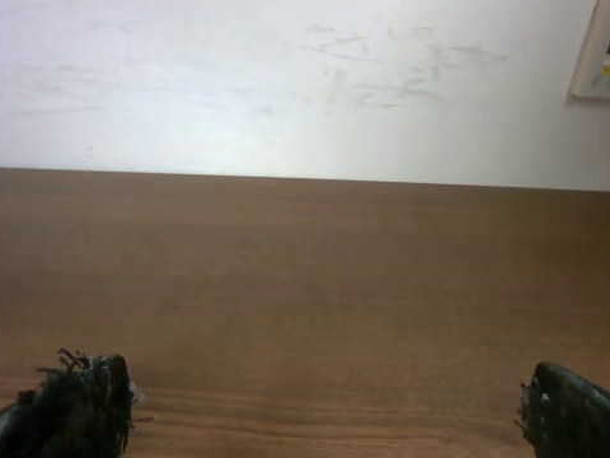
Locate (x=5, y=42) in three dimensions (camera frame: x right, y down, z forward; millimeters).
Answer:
(-389, -243, 561)

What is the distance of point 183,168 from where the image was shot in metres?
0.635

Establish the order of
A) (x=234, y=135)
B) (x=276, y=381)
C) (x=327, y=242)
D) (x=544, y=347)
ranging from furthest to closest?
(x=234, y=135) > (x=327, y=242) > (x=544, y=347) > (x=276, y=381)

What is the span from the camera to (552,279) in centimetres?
41.1

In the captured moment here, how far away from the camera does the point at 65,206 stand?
1.778 feet

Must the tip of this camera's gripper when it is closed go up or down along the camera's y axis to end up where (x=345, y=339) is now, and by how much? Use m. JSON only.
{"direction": "down", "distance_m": 0.056}

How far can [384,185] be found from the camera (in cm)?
61.0

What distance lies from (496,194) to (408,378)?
15.19 inches

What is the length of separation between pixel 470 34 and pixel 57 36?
534mm

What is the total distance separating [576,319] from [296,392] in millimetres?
262

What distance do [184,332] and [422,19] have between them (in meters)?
0.459

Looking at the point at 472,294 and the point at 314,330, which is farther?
the point at 472,294

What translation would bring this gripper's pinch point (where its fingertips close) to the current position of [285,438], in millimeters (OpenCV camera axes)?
(-19, 99, 170)

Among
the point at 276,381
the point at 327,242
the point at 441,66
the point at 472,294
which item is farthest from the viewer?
the point at 441,66

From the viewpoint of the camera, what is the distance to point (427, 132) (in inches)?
22.92

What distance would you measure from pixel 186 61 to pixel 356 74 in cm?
22.7

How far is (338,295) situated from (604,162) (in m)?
0.487

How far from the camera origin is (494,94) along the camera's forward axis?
0.549m

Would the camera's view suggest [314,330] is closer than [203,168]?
Yes

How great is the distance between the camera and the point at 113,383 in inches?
3.56

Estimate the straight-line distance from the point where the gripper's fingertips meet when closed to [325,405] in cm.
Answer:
21.0

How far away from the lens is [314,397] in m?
0.291

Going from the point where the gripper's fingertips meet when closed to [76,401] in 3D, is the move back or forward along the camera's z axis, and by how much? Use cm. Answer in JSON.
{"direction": "back", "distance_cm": 1.7}

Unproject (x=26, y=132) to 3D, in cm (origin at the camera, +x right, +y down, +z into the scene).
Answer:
(-40.4, -13.9, 62.3)

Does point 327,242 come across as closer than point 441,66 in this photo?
Yes

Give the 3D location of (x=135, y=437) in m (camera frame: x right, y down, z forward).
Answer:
(-0.107, 0.132, 0.268)

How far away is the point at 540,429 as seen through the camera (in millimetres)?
87
